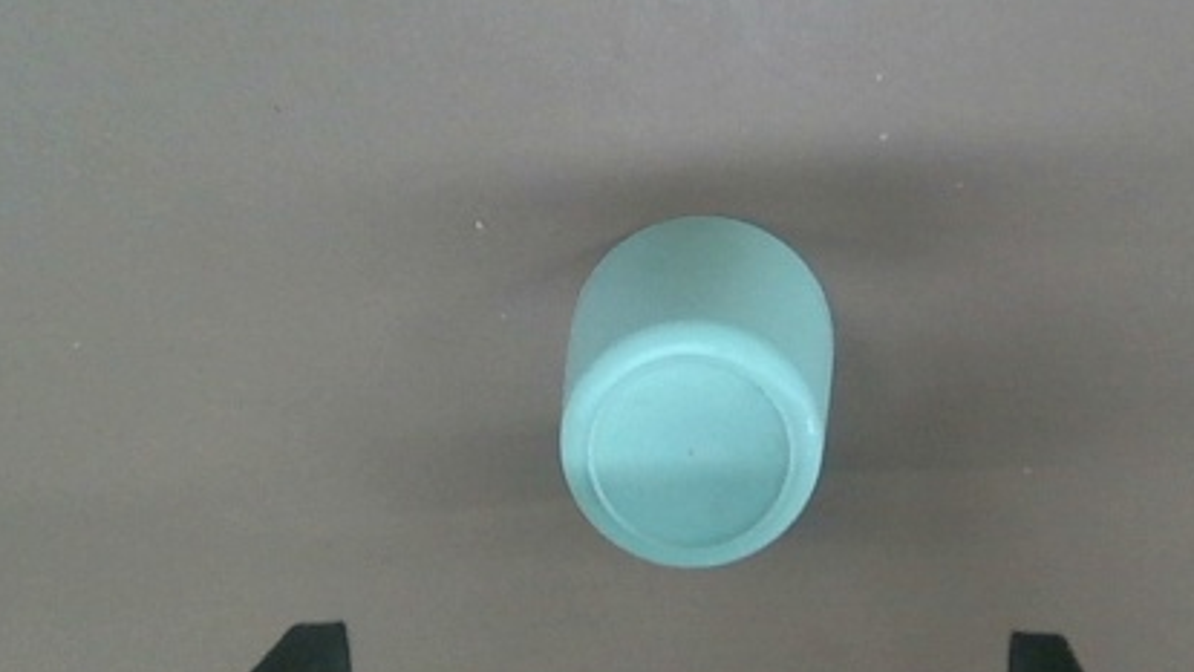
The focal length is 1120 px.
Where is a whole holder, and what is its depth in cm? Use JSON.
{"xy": [702, 333], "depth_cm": 23.5}
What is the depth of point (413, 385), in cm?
32.1
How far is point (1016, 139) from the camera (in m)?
0.307
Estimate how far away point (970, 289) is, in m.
0.316
